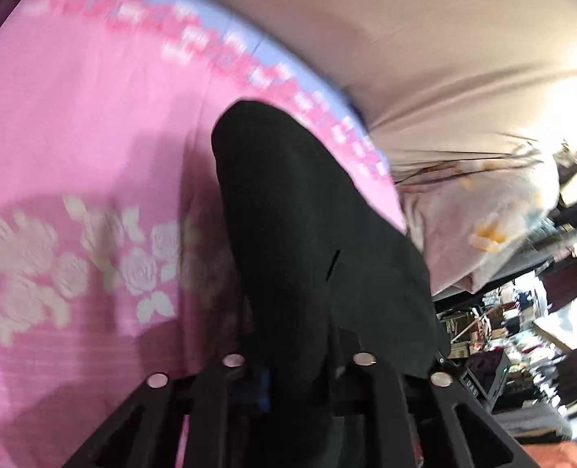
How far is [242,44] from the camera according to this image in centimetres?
26.8

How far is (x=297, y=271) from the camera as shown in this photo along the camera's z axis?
0.10 meters

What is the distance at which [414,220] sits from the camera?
63.4cm

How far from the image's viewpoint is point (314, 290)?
9.5cm

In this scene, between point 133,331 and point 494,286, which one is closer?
point 133,331

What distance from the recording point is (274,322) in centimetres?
9.0

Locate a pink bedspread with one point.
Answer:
[76,139]

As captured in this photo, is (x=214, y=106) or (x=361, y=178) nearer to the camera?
(x=214, y=106)

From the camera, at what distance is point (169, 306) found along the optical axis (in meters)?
0.11

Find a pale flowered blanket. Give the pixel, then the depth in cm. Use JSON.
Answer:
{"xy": [482, 220], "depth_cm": 51.2}

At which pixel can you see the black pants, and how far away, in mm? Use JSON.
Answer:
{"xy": [299, 229], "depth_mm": 103}

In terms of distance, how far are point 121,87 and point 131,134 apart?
44 mm

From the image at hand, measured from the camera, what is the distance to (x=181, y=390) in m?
0.07

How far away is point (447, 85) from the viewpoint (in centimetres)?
37.4

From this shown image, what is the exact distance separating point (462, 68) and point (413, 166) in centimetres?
35.6

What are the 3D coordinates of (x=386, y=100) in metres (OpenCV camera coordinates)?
(0.209, -0.298, 0.468)

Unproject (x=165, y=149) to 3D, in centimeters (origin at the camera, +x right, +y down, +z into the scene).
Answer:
(-8.1, -5.6, 14.5)

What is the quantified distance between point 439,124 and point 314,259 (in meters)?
0.58

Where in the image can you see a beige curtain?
(441,38)

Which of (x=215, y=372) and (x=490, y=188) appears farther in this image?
(x=490, y=188)

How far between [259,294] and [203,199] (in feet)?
0.28
